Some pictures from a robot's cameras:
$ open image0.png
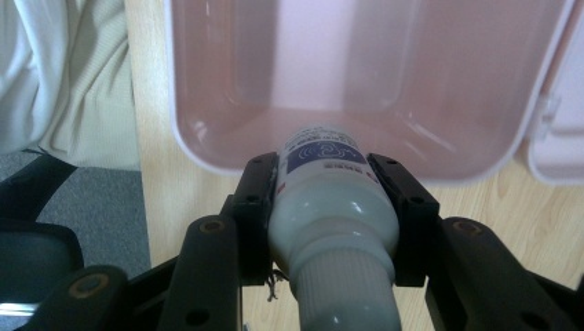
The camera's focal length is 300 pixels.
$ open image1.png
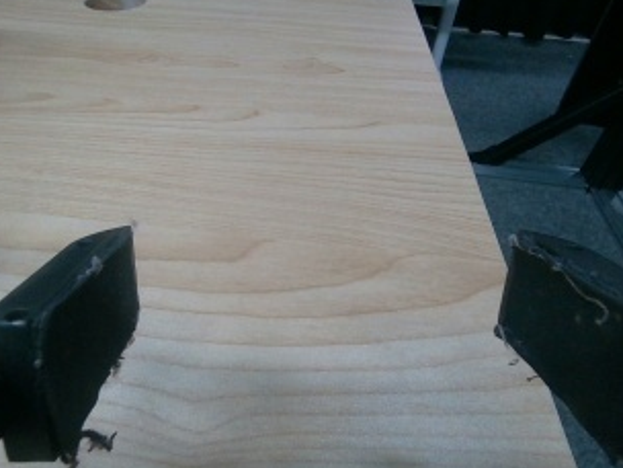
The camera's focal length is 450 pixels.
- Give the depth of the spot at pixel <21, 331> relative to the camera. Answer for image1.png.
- The distance between the lens and the spot at pixel <21, 331> is 5.7 cm.
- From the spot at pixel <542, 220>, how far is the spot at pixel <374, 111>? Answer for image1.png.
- Between the spot at pixel <542, 220> and the spot at pixel <374, 111>, the distance is 110.2 cm.
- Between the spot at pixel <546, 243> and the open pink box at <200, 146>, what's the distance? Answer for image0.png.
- Going straight from the spot at pixel <546, 243> to the open pink box at <200, 146> covers 38.3 cm.
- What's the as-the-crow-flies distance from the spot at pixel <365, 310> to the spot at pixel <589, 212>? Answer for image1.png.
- The direct distance between the spot at pixel <365, 310> and the spot at pixel <589, 212> works out to 130.8 cm.
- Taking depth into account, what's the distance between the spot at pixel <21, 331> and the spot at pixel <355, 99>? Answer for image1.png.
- The Euclidean distance from the spot at pixel <21, 331> to the spot at pixel <355, 99> measures 23.4 cm.
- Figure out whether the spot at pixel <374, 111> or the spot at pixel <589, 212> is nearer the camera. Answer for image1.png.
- Looking at the spot at pixel <589, 212> and the spot at pixel <374, 111>, the camera sits closer to the spot at pixel <374, 111>.
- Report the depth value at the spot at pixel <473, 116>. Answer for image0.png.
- The spot at pixel <473, 116> has a depth from the camera of 16.6 cm.
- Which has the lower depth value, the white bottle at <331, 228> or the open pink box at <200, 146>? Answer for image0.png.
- Comparing the white bottle at <331, 228> and the open pink box at <200, 146>, the smaller distance from the camera belongs to the white bottle.
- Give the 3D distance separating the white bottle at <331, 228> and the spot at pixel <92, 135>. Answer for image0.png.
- A straight line from the white bottle at <331, 228> to the spot at pixel <92, 135> would be 30.2 cm long.
